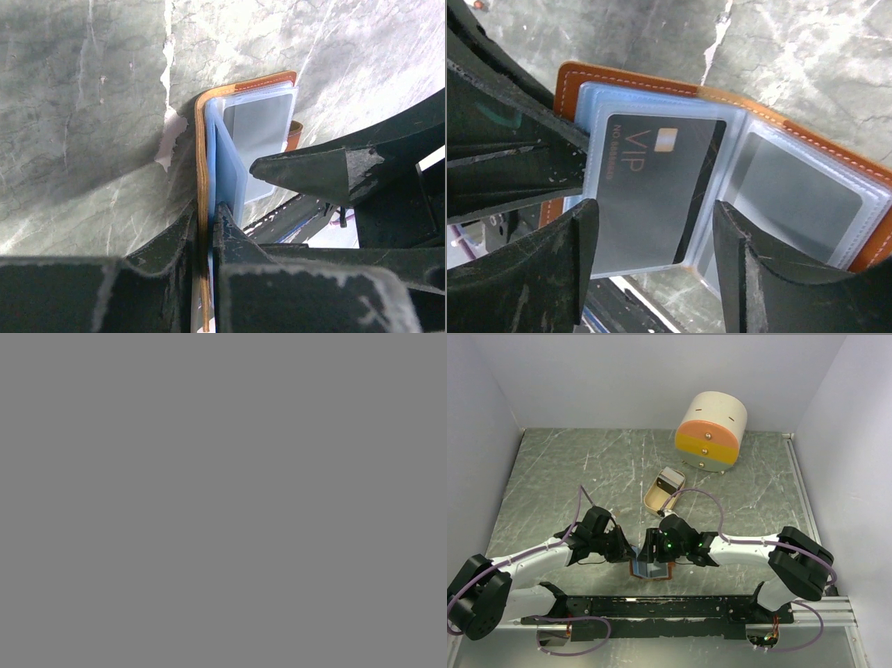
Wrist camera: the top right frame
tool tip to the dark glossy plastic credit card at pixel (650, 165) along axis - 0.016 m.
